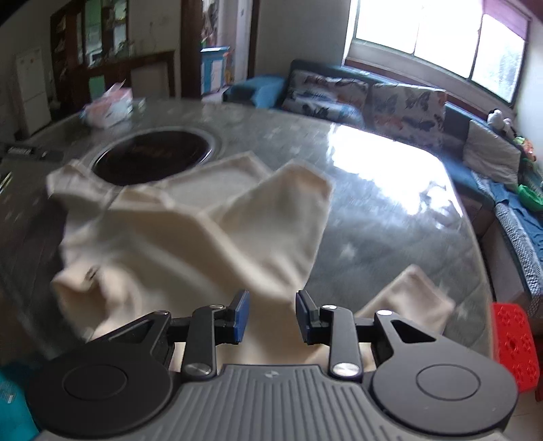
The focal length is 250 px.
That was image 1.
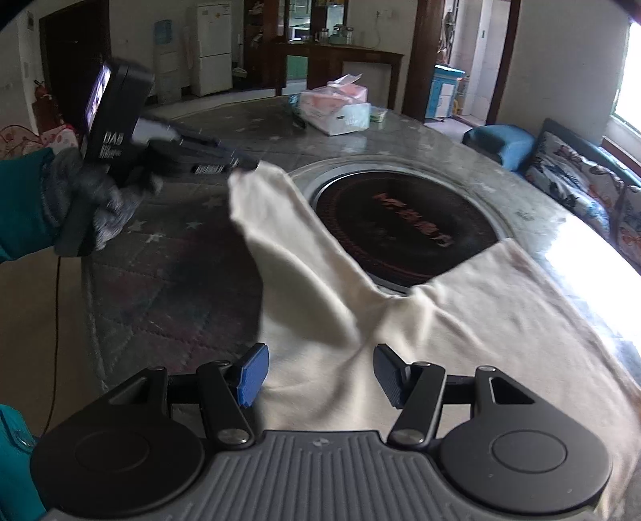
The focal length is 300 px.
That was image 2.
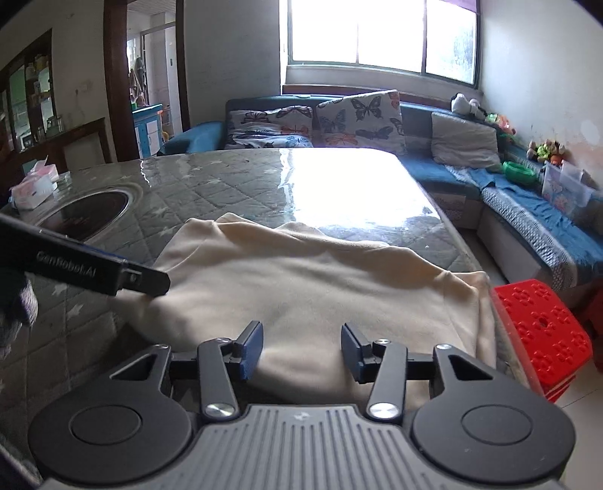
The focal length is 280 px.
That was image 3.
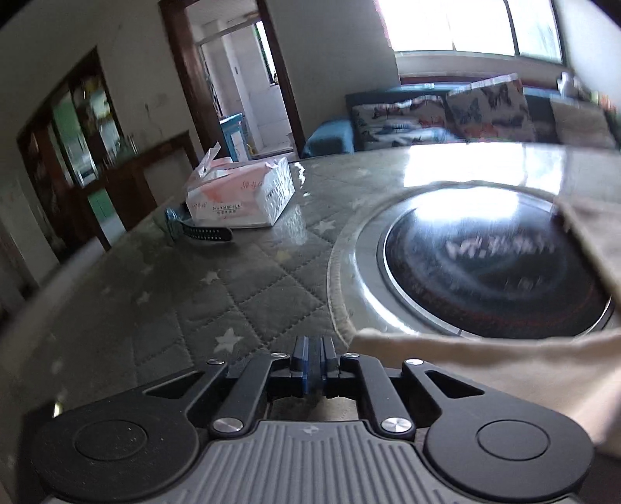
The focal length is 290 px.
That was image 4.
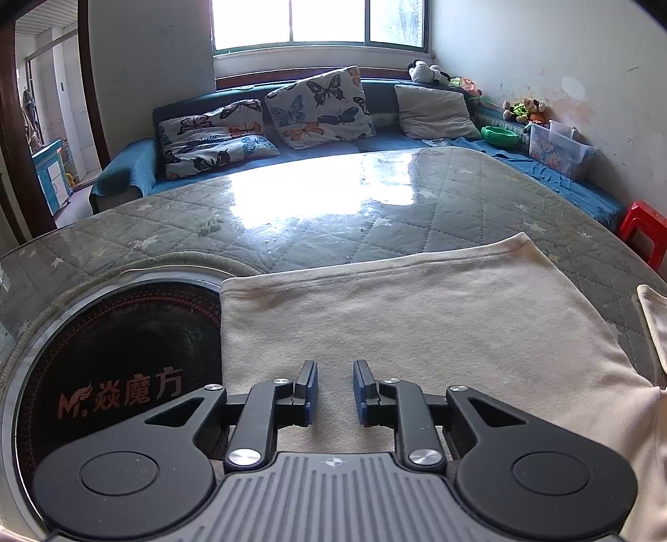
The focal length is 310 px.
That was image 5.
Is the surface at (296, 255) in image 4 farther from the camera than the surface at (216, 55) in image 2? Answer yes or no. no
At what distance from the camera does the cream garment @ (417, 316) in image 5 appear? 20.5 centimeters
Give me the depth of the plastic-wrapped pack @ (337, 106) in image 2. 47.0 centimeters
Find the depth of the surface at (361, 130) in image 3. 178.1 centimeters
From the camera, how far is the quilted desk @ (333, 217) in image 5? 31.9 centimeters
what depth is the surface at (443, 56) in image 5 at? 219.3 centimeters
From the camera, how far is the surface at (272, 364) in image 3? 15.3 centimeters
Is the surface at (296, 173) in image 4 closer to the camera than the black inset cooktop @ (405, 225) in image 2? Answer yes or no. no
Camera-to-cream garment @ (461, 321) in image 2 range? 22.5 centimeters
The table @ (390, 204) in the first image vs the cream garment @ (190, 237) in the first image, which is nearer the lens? the cream garment
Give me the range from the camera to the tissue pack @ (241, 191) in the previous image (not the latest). 33.4 centimeters
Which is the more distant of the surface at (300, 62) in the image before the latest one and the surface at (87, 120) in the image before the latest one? the surface at (87, 120) in the image before the latest one
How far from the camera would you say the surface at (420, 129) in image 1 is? 154.5 centimeters
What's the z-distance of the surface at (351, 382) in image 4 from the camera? 9.9 centimeters
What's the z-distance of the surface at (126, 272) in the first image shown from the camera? 22.2 centimeters
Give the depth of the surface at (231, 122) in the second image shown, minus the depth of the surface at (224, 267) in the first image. 32.6 centimeters
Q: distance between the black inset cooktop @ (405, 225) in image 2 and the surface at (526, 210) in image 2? 24.4 centimeters
